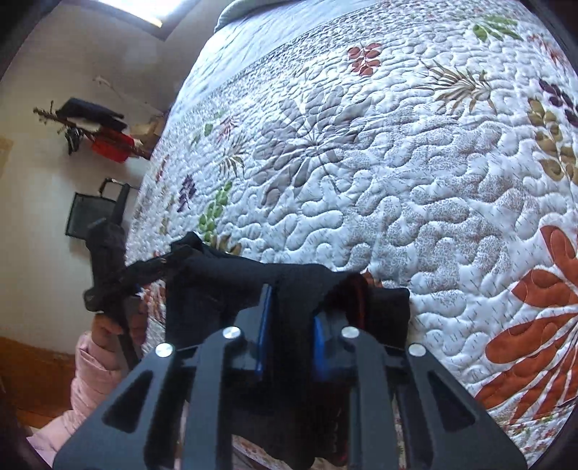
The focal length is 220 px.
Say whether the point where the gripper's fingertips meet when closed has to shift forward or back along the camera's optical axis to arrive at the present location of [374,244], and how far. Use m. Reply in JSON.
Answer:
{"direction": "forward", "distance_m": 0.035}

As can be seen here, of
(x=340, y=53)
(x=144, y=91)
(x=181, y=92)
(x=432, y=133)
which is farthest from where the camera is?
(x=144, y=91)

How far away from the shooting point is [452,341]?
11.1 cm

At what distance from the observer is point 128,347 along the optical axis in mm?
214

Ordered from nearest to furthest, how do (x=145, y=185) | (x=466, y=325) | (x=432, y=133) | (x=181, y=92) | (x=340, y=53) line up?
(x=466, y=325) < (x=432, y=133) < (x=340, y=53) < (x=145, y=185) < (x=181, y=92)

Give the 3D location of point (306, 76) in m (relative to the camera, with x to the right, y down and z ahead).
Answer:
(0.025, -0.250, 0.277)

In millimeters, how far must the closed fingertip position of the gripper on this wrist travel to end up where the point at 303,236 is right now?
89

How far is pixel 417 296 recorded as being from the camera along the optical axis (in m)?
0.136

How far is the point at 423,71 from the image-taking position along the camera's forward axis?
15.7 centimetres

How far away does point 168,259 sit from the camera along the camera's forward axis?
0.754 feet

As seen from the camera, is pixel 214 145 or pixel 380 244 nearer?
pixel 380 244

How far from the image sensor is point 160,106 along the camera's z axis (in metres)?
1.962

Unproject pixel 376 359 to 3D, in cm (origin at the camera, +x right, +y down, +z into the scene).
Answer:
(2.9, 4.0, 6.2)

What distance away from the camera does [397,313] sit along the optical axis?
0.434ft

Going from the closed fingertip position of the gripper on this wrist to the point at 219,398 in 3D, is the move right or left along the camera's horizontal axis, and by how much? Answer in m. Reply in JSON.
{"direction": "left", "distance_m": 0.020}

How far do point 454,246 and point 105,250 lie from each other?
357 millimetres

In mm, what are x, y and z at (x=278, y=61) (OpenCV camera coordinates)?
(-25, -375, 362)

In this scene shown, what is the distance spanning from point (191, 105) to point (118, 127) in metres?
1.528

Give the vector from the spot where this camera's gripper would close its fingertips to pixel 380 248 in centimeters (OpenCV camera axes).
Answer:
(6.8, -2.8, 3.2)

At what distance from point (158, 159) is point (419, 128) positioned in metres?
0.771

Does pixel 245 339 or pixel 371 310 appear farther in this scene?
pixel 371 310

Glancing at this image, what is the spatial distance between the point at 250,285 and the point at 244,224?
11.0cm

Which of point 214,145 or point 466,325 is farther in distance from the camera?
point 214,145

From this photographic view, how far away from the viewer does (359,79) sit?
0.211 metres

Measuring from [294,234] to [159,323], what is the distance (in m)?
0.359

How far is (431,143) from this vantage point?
145 millimetres
